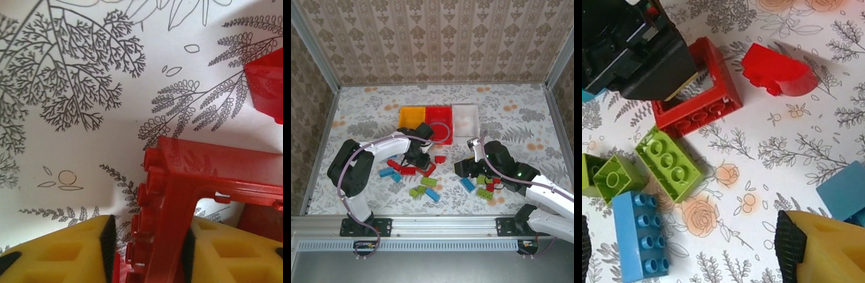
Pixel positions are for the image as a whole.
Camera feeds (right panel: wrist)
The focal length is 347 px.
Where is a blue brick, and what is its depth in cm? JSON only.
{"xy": [640, 234], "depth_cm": 25.5}
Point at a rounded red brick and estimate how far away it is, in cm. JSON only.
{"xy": [774, 71], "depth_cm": 24.1}
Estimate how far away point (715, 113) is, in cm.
28.2
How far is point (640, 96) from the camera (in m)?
0.250
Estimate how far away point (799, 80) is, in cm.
23.3
